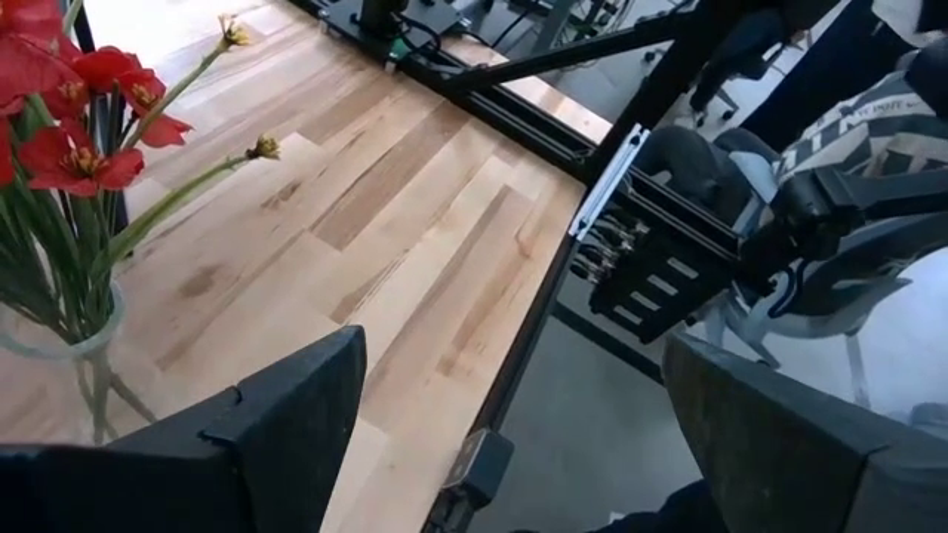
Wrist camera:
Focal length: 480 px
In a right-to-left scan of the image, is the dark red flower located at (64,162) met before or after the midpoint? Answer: After.
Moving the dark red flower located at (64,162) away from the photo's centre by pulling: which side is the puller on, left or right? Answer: Left.
